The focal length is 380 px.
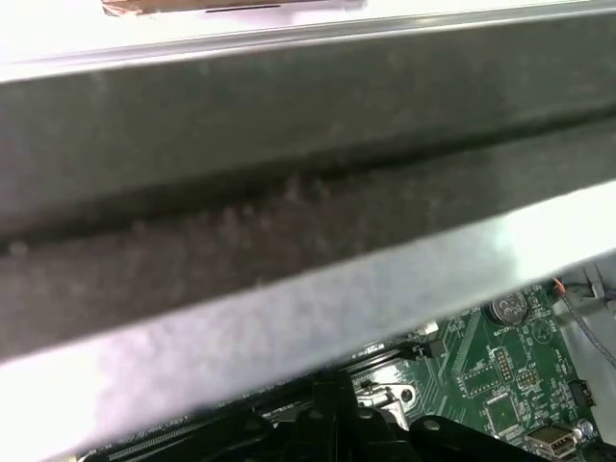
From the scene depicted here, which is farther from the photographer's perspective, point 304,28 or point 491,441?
point 304,28

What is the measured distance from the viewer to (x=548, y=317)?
0.200 meters

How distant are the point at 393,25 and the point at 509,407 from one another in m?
0.225

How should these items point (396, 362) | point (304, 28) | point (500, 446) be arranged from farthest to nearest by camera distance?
1. point (304, 28)
2. point (396, 362)
3. point (500, 446)

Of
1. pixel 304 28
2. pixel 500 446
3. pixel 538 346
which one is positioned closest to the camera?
pixel 500 446

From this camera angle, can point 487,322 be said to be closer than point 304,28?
Yes

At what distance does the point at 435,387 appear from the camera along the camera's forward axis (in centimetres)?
17.7

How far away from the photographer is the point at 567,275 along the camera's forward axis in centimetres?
22.6

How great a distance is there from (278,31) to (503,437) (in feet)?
0.809

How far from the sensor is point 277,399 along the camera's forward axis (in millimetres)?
173

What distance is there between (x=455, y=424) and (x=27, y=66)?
24.4cm

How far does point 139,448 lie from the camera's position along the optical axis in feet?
0.465

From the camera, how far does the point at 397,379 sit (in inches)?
6.81

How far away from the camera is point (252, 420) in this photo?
0.392ft

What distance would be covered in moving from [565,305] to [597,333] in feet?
0.078

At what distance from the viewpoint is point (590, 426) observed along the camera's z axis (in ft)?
0.623

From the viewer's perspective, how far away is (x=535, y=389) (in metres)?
0.189

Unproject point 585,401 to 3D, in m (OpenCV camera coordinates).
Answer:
(0.140, 0.084, 0.191)

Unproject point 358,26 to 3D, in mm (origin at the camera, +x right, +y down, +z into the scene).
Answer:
(31, -129, 234)

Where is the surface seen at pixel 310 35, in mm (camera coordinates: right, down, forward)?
(1, -121, 227)

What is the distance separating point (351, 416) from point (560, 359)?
0.467 feet

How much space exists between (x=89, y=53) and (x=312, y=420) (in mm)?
203
